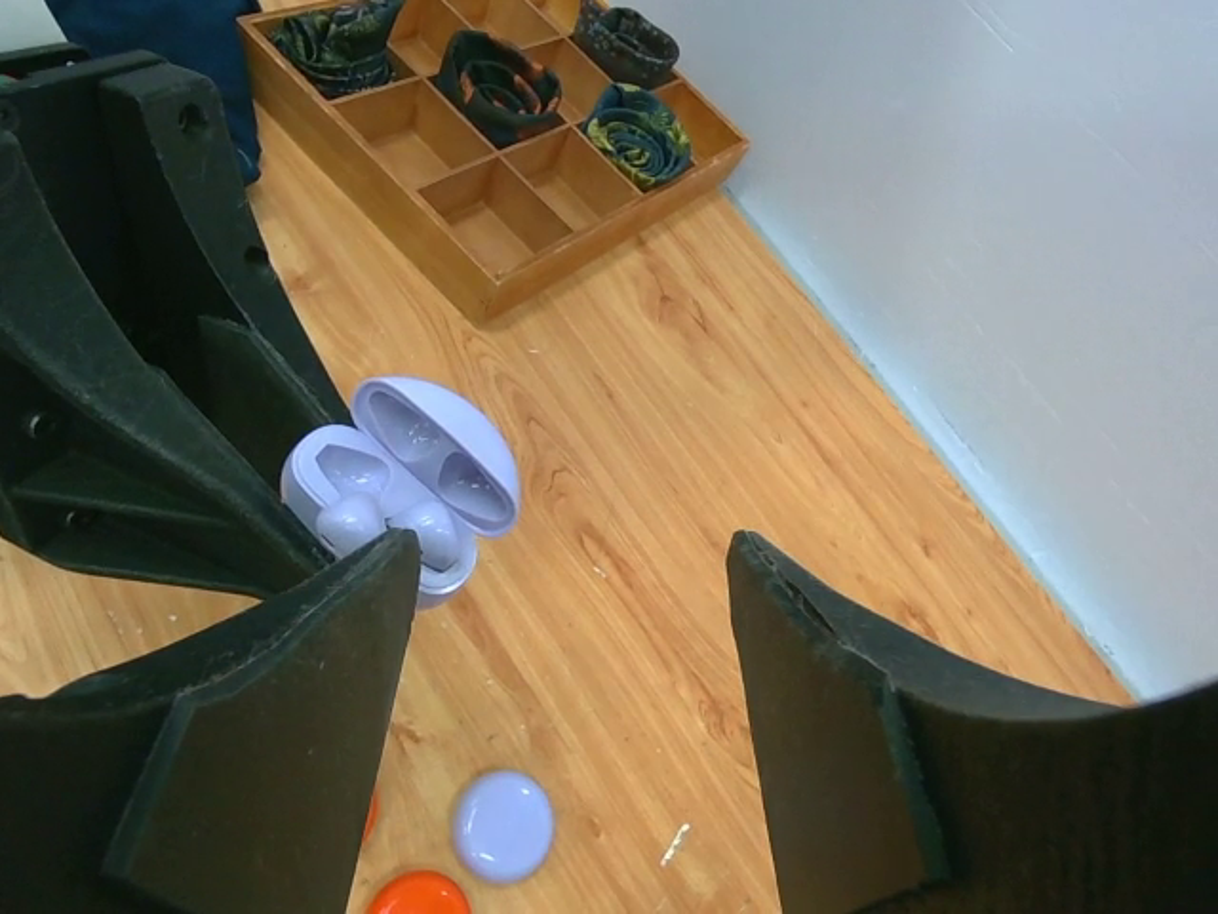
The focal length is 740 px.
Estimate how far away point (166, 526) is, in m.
0.172
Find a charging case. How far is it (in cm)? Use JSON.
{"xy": [421, 446], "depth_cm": 17.1}
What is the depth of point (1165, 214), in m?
0.499
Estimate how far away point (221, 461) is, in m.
0.158
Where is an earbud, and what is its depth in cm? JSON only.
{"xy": [353, 522], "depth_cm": 16.0}
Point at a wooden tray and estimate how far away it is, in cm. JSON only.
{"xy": [497, 223], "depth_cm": 56.3}
